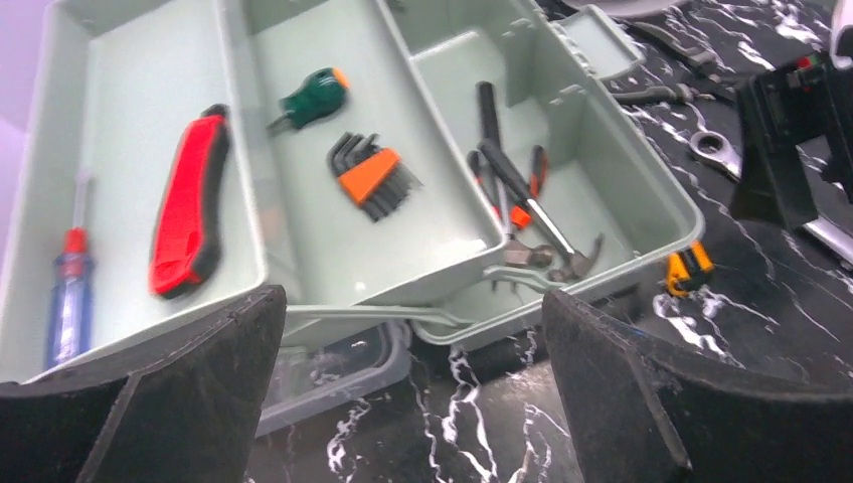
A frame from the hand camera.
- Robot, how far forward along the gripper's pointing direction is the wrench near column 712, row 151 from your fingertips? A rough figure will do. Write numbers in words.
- Twenty-seven centimetres.
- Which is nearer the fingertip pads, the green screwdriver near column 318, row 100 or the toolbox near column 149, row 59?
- The green screwdriver.
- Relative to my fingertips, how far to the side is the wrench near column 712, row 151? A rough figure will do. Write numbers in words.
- Right by thirty centimetres.
